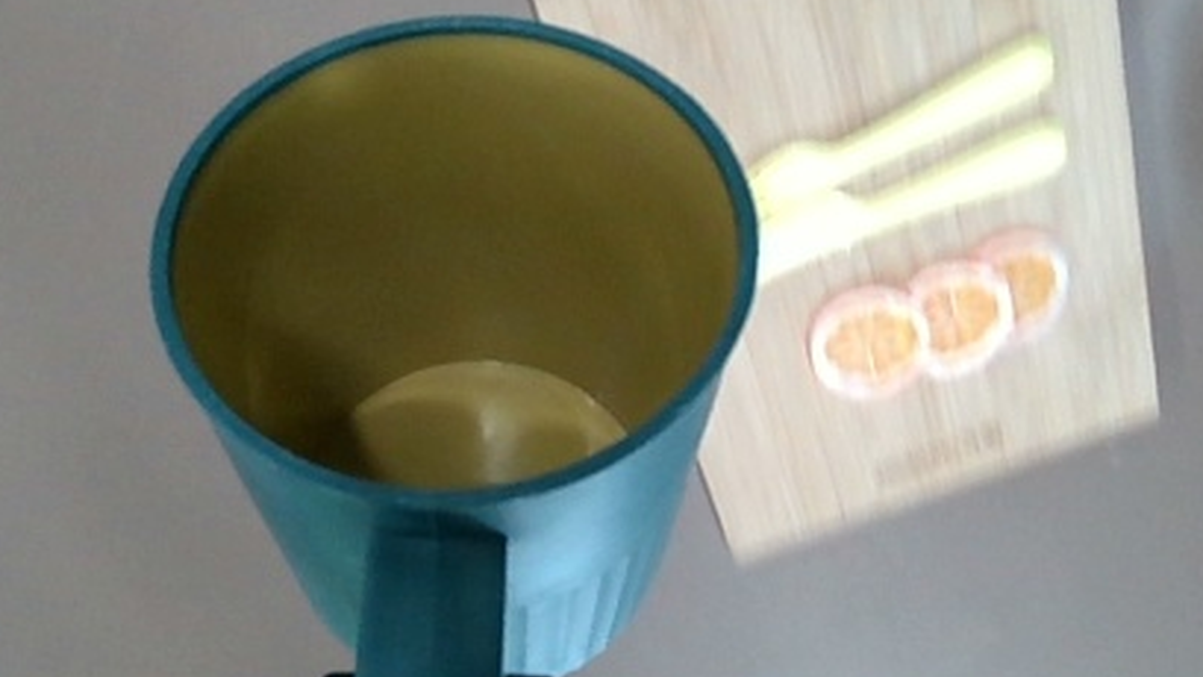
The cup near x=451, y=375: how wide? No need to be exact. 73 mm.
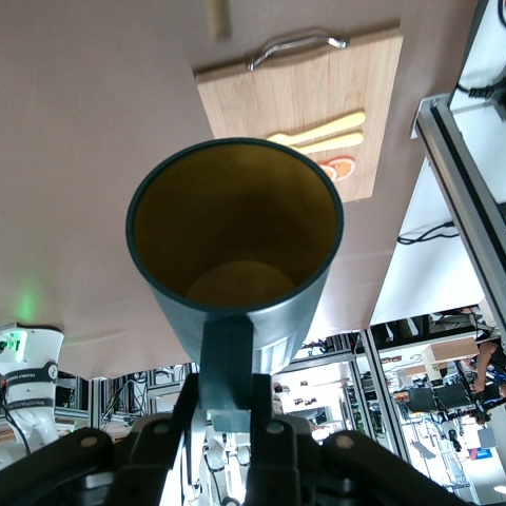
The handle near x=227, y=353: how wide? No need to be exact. 17 mm.
